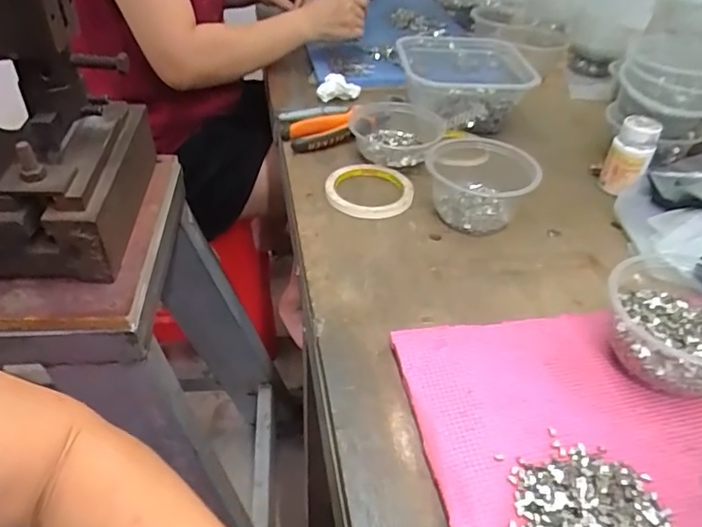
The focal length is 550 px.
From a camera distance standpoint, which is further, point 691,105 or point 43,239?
point 691,105

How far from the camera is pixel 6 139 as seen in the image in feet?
2.066

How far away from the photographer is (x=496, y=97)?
694 mm

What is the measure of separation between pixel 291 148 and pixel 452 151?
0.193 m

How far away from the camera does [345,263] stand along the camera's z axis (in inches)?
20.57

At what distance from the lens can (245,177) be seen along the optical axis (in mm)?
974

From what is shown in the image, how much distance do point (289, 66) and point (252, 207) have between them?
0.288 m

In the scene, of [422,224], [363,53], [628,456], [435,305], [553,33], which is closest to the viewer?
[628,456]

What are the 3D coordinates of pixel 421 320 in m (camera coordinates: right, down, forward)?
(0.061, 0.049, 0.470)

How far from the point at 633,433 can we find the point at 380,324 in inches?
8.02

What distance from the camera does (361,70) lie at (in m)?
0.824

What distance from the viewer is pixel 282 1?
0.965 metres

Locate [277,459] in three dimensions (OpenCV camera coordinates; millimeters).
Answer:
(-150, 404, 1126)

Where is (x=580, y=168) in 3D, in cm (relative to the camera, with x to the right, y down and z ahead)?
(28.8, -12.0, 68.7)

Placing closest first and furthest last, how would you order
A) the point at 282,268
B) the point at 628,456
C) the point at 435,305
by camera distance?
1. the point at 628,456
2. the point at 435,305
3. the point at 282,268

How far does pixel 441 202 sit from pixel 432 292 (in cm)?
12.9

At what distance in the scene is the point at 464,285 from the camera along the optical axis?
0.502 meters

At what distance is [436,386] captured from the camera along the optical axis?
40.5 cm

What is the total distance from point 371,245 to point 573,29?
590mm

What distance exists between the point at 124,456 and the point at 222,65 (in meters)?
0.612

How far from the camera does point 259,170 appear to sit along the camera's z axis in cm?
95.0

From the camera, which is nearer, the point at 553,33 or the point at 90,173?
the point at 90,173

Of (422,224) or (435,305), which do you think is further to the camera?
(422,224)
